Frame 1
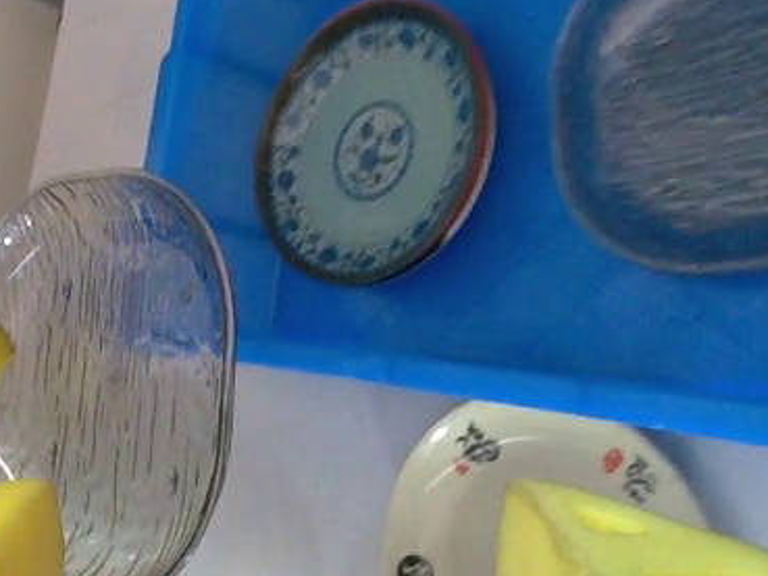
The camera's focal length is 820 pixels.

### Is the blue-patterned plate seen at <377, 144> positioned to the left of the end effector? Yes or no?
No

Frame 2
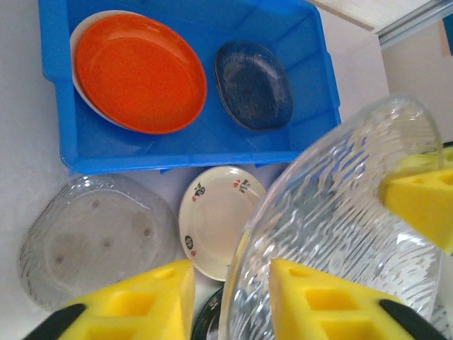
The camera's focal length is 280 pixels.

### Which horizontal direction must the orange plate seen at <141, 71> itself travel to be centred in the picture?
Right

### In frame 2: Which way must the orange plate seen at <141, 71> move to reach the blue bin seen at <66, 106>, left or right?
Left

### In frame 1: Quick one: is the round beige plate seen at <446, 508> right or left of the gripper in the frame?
Right

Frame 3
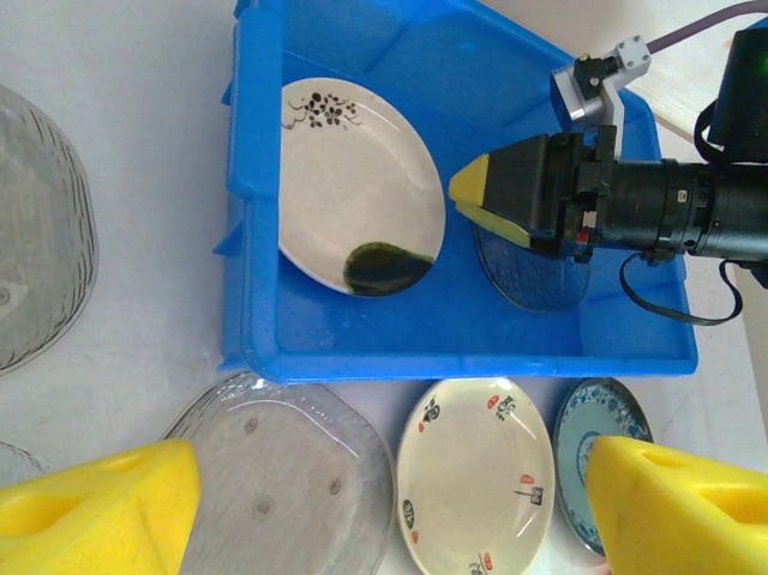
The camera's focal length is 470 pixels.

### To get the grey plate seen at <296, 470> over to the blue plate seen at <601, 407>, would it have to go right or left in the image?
Right

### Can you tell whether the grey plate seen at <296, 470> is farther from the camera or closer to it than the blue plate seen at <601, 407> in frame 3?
Closer

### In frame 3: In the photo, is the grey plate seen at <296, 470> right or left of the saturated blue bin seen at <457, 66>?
Left

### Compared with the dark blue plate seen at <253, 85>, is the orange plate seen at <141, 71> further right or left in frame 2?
Left

